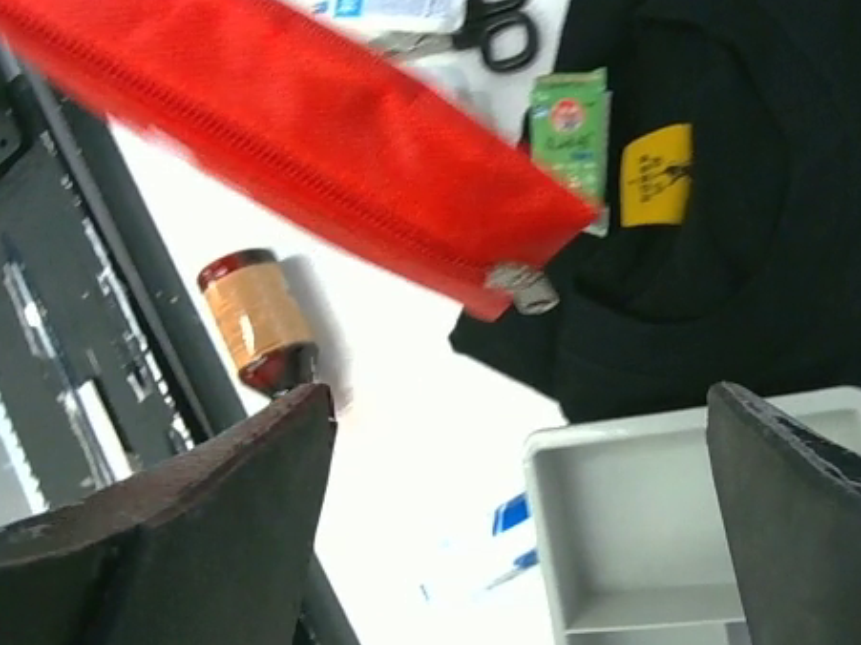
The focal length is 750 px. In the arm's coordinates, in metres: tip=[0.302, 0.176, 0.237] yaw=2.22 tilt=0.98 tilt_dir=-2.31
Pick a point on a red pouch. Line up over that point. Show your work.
Red pouch: at (149, 33)
Spot straight below the gripper: (637, 377)
Offset right in the picture ≈ -0.063 m
Offset up in the picture ≈ 0.069 m
Picture right, in the arm's axes = (cos(yaw), sin(yaw)) = (cos(2.22), sin(2.22)) = (-0.605, 0.797)
Picture up, in the arm's axes = (-sin(yaw), cos(yaw)) = (-0.797, -0.605)
Move = offset right · picture right + offset up · picture up = -0.063 · (-0.605, 0.797) + 0.069 · (-0.797, -0.605) = (-0.017, -0.092) m
Goal = tip + move = (0.302, 0.176) + (-0.017, -0.092) = (0.285, 0.084) m
Distance to move = √((-0.017)² + (-0.092)²) = 0.094 m
Lined up before moving (within 0.02 m)? 0.094 ≥ 0.02, so no
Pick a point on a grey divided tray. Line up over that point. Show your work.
Grey divided tray: at (636, 563)
Spot straight below the gripper: (637, 377)
Offset right in the picture ≈ -0.003 m
Offset up in the picture ≈ -0.087 m
Picture right, in the arm's axes = (cos(yaw), sin(yaw)) = (cos(2.22), sin(2.22)) = (-0.605, 0.797)
Picture up, in the arm's axes = (-sin(yaw), cos(yaw)) = (-0.797, -0.605)
Move = offset right · picture right + offset up · picture up = -0.003 · (-0.605, 0.797) + (-0.087) · (-0.797, -0.605) = (0.071, 0.050) m
Goal = tip + move = (0.302, 0.176) + (0.071, 0.050) = (0.373, 0.226) m
Distance to move = √(0.071² + 0.050²) = 0.087 m
Lined up before moving (within 0.02 m)? 0.087 ≥ 0.02, so no
